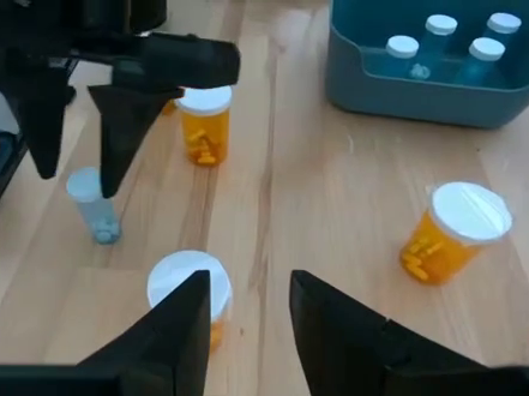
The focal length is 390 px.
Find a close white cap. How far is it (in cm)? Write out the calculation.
Pixel: (469, 210)
Endpoints: (432, 213), (510, 213)
Apparent size = 510 - 432 = 78 px
Physical size ≈ 4.6 cm
Depth = focal length * physical size / apparent size = 390 * 4.6 / 78 = 23.0 cm
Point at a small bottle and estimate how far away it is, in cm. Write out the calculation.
Pixel: (83, 185)
Endpoints: (80, 213), (110, 200)
Apparent size = sqrt((110 - 80)^2 + (213 - 200)^2) = 33 px
Physical size ≈ 2.2 cm
Depth = focal length * physical size / apparent size = 390 * 2.2 / 33 = 26.0 cm
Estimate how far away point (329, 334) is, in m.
0.077
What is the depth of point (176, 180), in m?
0.341
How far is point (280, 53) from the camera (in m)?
0.454
